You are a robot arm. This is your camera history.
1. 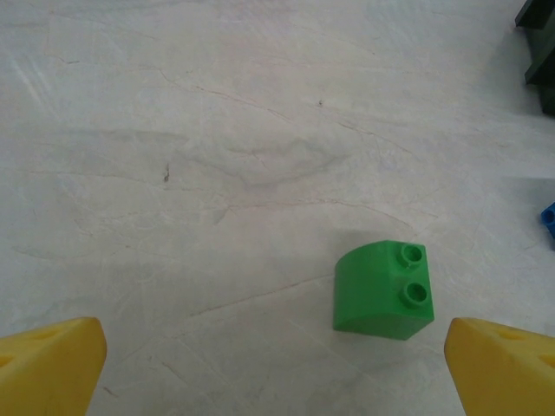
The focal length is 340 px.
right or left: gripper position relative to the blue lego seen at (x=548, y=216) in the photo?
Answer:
Left.
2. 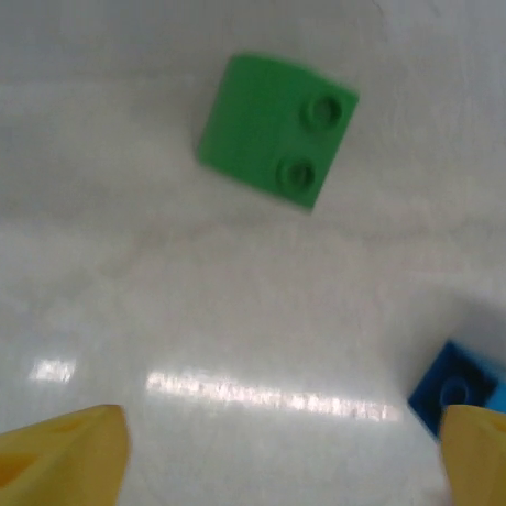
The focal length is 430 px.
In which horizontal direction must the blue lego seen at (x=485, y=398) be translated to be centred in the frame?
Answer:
Left.
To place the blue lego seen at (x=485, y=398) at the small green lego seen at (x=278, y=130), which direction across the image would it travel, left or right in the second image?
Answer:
Left.
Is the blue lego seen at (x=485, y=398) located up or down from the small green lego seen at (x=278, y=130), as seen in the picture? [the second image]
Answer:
Down.
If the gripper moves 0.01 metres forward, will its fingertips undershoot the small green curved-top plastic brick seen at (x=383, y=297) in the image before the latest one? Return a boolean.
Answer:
True
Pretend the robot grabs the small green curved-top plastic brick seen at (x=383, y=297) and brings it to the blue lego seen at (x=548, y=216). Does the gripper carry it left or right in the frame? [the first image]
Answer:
Right.
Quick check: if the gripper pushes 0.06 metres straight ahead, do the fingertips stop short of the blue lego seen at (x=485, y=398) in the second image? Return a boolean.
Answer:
False
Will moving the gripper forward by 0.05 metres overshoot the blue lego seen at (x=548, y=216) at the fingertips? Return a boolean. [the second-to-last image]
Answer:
False
